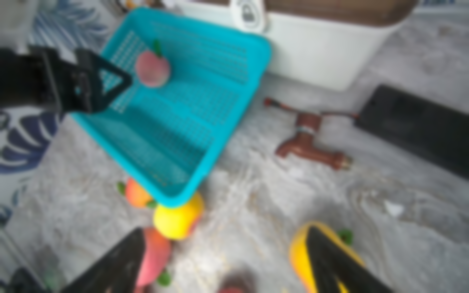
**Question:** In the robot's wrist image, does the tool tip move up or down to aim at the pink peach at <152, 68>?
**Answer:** Looks like up.

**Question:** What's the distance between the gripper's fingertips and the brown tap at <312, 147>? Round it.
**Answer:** It measures 0.22 m.

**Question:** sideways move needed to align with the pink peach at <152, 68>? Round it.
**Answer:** I'd say 0.17 m left.

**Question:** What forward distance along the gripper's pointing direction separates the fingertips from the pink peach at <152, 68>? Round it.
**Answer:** 0.34 m from the fingertips.

